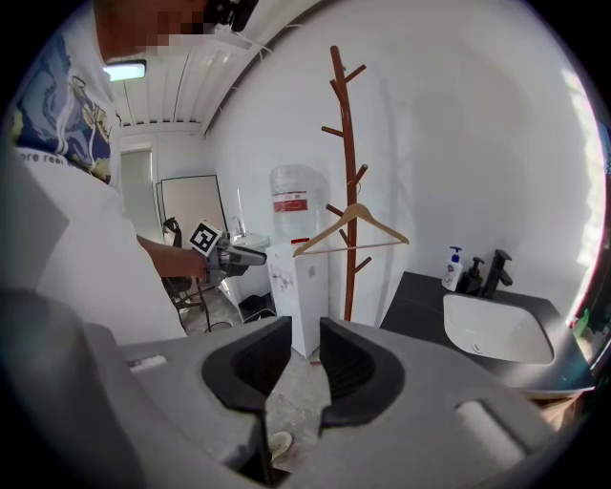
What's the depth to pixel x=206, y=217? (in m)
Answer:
Approximately 2.11 m
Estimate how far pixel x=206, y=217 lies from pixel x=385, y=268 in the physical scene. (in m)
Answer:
Approximately 2.59 m
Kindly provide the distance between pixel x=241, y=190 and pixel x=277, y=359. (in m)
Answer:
Approximately 1.82 m
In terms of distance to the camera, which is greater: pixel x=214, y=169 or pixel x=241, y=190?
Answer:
Pixel x=214, y=169
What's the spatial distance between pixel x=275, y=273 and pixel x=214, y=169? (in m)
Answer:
Approximately 2.51 m
